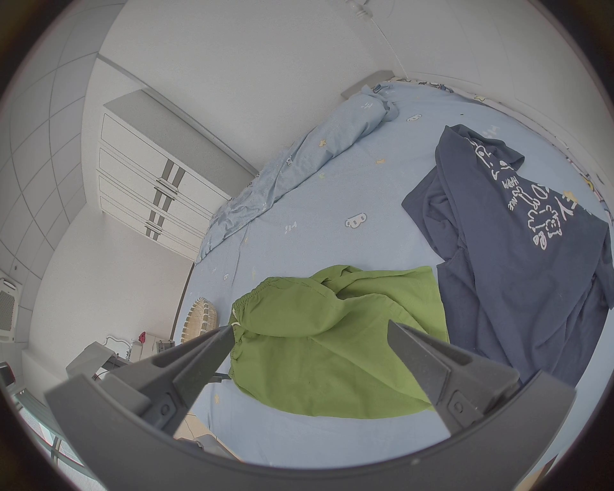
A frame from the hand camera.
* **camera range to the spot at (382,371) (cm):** 17.8
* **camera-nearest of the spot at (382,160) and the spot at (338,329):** spot at (338,329)
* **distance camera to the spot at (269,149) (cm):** 149.4
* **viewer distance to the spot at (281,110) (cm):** 119.4
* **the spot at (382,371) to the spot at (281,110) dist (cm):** 172.1
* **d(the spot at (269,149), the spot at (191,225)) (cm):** 117.3
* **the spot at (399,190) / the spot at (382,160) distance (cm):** 13.3
